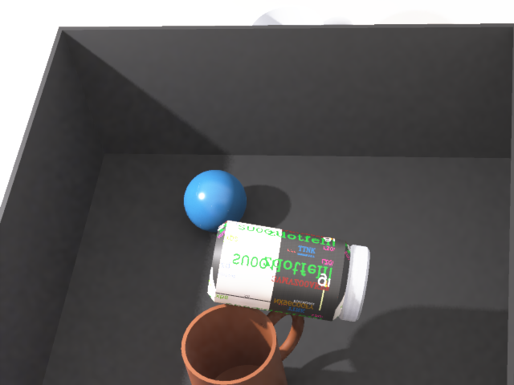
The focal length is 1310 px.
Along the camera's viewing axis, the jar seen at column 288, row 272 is 998 mm out.
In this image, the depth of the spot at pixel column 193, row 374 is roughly 1005 mm.
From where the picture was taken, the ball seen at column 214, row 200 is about 1166 mm away.
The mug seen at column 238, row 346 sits 1085 mm from the camera.
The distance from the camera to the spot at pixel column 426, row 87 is 1157 mm.
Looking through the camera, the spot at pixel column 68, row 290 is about 1188 mm away.
